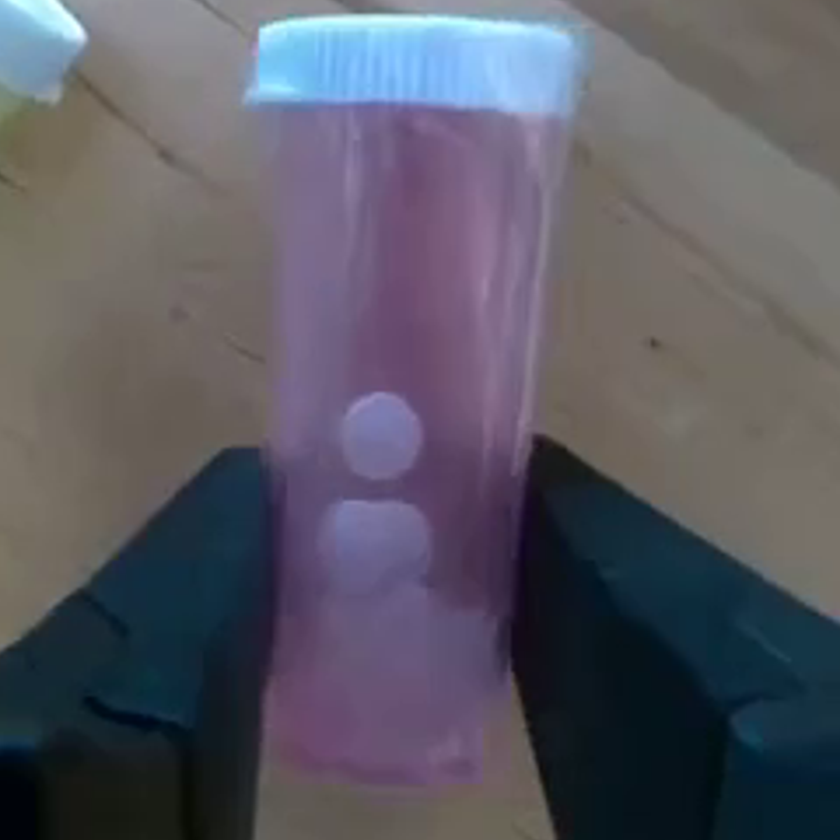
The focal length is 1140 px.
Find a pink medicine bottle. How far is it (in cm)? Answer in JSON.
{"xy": [407, 295], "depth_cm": 9.3}
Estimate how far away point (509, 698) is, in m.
0.11
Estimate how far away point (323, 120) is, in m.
0.09
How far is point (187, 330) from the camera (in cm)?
11.6
